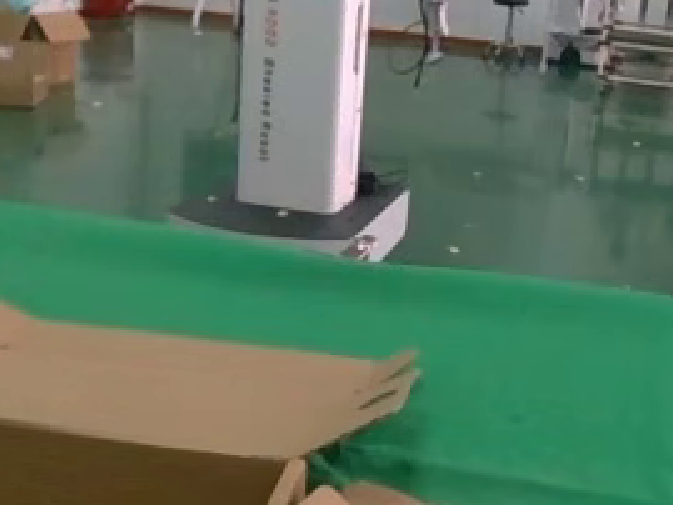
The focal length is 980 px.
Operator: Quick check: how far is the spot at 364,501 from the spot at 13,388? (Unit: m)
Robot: Approx. 0.21 m.
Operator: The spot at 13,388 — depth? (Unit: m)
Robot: Approx. 0.57 m.
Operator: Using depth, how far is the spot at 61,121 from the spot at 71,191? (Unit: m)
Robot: Approx. 1.06 m.
